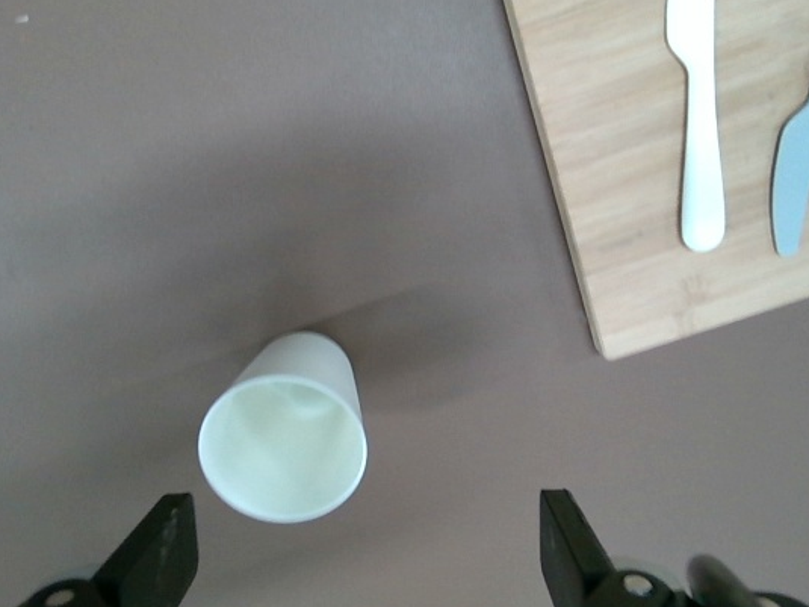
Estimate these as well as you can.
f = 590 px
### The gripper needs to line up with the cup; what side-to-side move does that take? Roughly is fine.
54 millimetres to the left, more or less.

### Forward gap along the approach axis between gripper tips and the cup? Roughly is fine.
Close to 149 millimetres.

